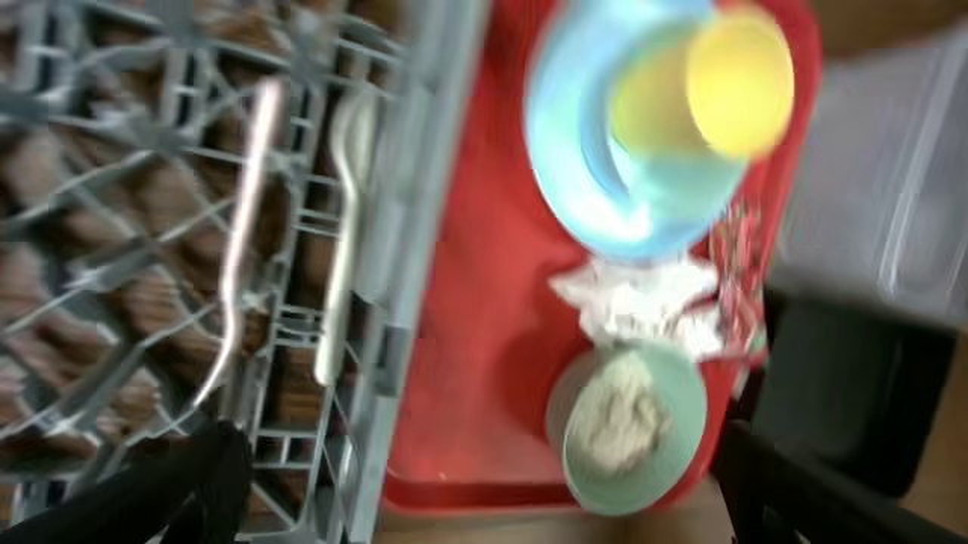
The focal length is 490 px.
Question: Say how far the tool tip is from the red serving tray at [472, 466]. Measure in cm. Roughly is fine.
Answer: 26 cm

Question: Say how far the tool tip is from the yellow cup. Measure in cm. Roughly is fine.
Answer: 23 cm

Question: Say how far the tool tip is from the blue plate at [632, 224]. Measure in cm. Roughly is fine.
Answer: 27 cm

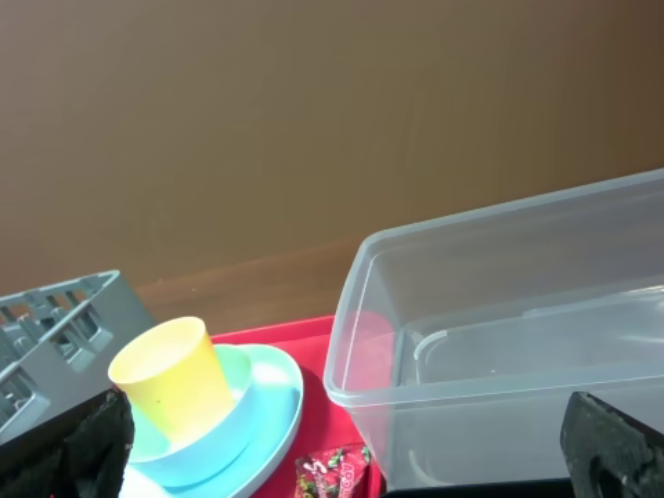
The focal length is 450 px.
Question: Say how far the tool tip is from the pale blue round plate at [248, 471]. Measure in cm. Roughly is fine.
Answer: 25 cm

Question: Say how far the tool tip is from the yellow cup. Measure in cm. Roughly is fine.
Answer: 26 cm

